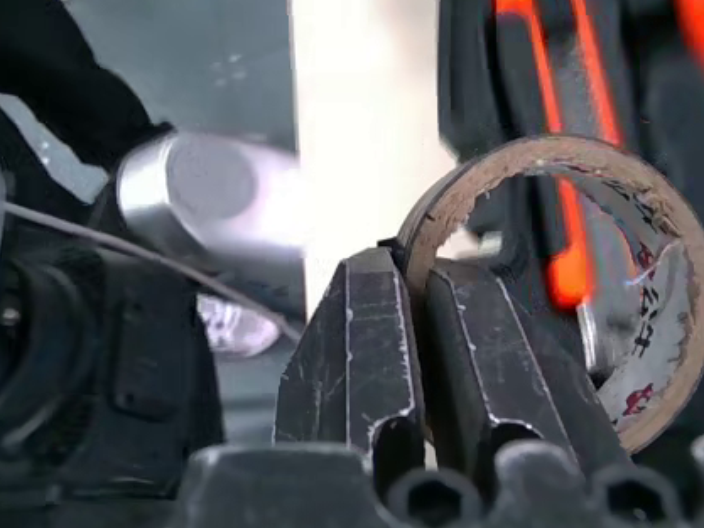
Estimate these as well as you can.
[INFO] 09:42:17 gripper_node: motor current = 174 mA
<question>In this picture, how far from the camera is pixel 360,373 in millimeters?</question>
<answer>64 mm</answer>
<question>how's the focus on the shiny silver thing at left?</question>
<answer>Blurry, with bright glare</answer>
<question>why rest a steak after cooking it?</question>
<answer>Resting lets the juices settle so less runs out when you cut it.</answer>
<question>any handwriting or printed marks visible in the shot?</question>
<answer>Yes, inside the ring</answer>
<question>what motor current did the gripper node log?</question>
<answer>It logged 174 mA.</answer>
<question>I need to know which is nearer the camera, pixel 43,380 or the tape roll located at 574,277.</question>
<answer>the tape roll located at 574,277</answer>
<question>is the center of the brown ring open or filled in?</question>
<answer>It's open, you can see through it.</answer>
